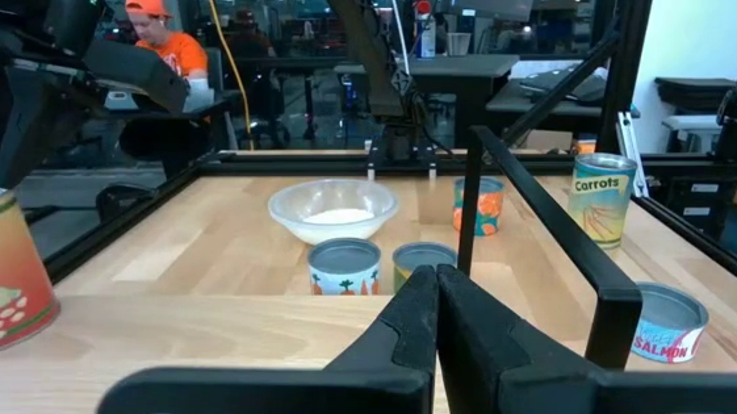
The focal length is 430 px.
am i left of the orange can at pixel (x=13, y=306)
No.
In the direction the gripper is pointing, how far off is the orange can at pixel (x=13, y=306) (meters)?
0.131 m.
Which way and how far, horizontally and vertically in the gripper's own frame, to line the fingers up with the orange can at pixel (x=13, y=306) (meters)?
0.250 m left and 0.095 m down.
